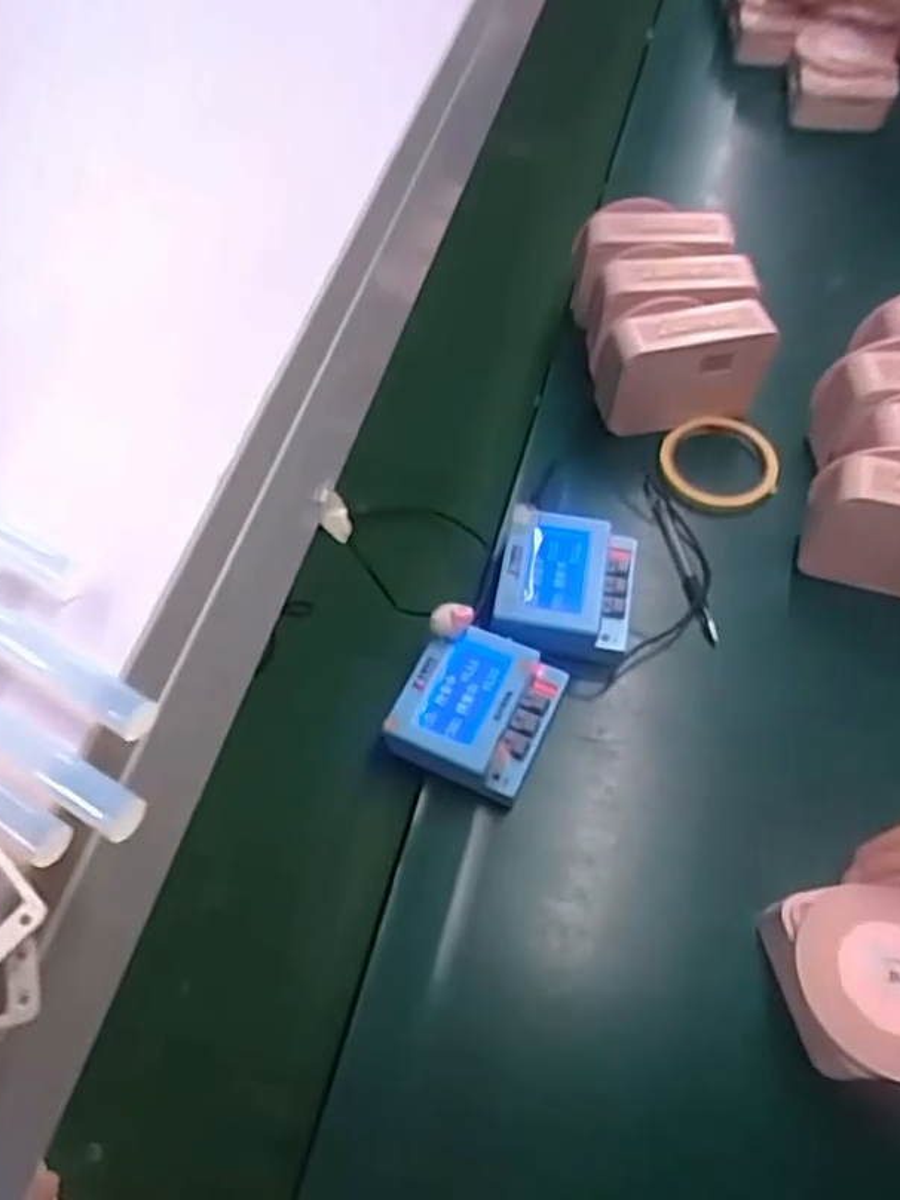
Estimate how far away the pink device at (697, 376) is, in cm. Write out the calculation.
Edge pixels: (591, 377), (777, 347)
Physical size ≈ 15.7 cm
Size in the image = √((777 − 591)² + (377 − 347)²) = 188 px
Focal length ≈ 830 px
Distance = focal length × physical size ÷ size in the image = 830 × 15.7 ÷ 188 = 69.3 cm
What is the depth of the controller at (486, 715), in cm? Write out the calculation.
Edge pixels: (507, 638), (442, 777)
Physical size ≈ 10.9 cm
Size in the image = √((507 − 442)² + (777 − 638)²) = 153 px
Distance = focal length × physical size ÷ size in the image = 830 × 10.9 ÷ 153 = 59.1 cm
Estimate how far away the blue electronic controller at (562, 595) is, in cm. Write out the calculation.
Edge pixels: (581, 516), (555, 657)
Physical size ≈ 10.9 cm
Size in the image = √((581 − 555)² + (657 − 516)²) = 143 px
Distance = focal length × physical size ÷ size in the image = 830 × 10.9 ÷ 143 = 63.3 cm
